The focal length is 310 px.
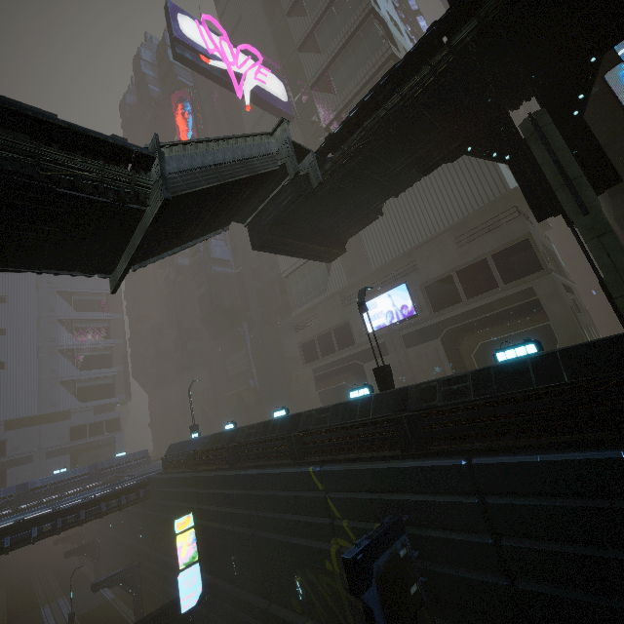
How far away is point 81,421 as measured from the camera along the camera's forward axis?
186ft

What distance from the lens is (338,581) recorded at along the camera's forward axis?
1184 cm

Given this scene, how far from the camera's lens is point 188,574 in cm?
1856

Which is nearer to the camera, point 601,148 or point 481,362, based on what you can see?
point 601,148

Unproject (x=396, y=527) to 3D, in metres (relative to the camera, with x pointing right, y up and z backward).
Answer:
(2.44, -6.25, -9.02)

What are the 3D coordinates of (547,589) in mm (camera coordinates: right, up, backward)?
(5418, -6383, -7180)

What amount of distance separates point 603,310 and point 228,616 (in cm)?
5948

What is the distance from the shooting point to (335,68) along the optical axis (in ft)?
109

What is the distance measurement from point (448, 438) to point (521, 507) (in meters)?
2.33

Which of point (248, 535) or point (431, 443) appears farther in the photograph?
point (248, 535)

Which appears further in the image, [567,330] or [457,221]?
[457,221]

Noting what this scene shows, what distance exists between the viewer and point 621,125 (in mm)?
14234

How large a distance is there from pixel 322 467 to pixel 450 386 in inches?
240

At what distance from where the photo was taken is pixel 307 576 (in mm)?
13055

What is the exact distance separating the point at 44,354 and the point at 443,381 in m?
70.7

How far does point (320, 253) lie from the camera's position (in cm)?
1873

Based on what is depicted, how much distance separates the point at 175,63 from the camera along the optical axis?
54344 millimetres

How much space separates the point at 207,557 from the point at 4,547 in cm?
1337

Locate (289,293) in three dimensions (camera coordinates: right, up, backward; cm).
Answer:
(-308, 242, -4194)

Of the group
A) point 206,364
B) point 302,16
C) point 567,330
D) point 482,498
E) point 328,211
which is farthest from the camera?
point 206,364

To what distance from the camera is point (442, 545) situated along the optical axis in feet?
29.1

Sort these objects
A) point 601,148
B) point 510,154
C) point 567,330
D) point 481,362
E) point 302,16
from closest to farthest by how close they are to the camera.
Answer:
point 601,148
point 510,154
point 567,330
point 481,362
point 302,16

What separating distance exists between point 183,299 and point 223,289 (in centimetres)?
1307
